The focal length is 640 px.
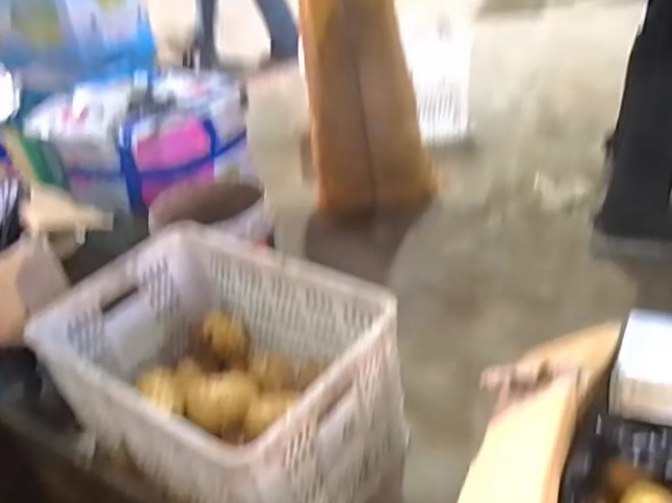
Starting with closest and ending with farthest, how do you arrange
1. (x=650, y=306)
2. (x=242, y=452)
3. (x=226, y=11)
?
1. (x=242, y=452)
2. (x=650, y=306)
3. (x=226, y=11)

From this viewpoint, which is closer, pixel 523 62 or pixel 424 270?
pixel 424 270

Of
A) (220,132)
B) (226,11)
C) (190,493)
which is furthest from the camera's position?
(226,11)

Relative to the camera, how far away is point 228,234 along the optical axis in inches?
47.81

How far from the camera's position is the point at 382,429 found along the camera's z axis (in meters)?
0.991

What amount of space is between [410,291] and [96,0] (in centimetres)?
116.2

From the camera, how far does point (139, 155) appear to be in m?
1.446

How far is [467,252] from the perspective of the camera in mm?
1470

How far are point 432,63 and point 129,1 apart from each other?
88.7cm

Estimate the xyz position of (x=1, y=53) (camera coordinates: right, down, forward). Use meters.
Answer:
(-0.965, -0.567, 1.908)

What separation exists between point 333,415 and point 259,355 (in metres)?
0.325

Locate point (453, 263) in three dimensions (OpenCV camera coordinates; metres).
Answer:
(0.268, 0.029, 1.441)

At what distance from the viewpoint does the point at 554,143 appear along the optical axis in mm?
1860

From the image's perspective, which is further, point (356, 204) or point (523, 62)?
point (523, 62)

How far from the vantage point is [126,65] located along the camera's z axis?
184.6 cm

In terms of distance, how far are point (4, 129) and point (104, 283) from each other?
74.5 centimetres

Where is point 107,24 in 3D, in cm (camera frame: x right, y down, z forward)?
(-61.9, -61.1, 179.6)

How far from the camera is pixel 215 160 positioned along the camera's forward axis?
5.057 ft

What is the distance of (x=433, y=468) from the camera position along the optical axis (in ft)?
3.331

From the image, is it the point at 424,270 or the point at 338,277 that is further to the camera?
the point at 424,270

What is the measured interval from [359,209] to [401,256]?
0.590 ft

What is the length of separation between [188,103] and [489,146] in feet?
2.882

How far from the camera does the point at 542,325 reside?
1262mm
